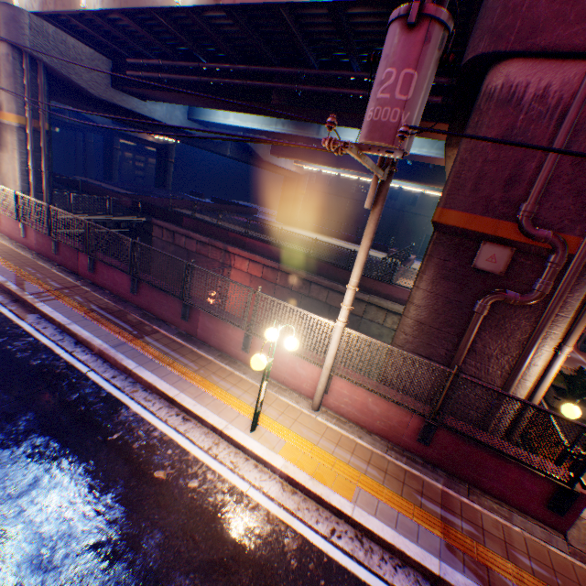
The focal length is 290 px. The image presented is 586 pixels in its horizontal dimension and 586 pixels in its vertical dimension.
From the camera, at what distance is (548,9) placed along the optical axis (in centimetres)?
511

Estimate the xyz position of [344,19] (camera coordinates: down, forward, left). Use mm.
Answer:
(-7710, 8266, -1459)

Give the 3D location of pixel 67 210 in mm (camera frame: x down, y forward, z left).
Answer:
(-5563, 19672, 15153)

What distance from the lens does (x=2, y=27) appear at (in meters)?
12.5

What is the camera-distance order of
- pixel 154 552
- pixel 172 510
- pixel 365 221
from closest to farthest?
1. pixel 154 552
2. pixel 172 510
3. pixel 365 221

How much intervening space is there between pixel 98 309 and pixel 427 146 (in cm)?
1589

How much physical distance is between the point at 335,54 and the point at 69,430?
1296 cm

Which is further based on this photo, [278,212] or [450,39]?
[278,212]

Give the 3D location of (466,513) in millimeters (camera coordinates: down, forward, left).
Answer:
(4013, 5340, -3162)

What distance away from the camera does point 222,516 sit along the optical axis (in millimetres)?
4555

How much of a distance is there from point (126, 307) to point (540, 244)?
436 inches

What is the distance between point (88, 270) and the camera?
34.9 feet

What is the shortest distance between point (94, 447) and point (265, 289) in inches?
601

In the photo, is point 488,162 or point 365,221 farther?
point 365,221

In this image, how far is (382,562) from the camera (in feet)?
14.6

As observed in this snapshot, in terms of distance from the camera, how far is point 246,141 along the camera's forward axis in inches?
170

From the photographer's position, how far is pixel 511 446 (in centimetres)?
528

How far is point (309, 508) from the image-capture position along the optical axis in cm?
496

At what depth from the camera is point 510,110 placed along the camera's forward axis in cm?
565

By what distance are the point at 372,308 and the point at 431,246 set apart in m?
10.3

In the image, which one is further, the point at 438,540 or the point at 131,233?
the point at 131,233

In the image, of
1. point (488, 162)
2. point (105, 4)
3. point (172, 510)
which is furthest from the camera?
point (105, 4)

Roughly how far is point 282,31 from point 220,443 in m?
12.3
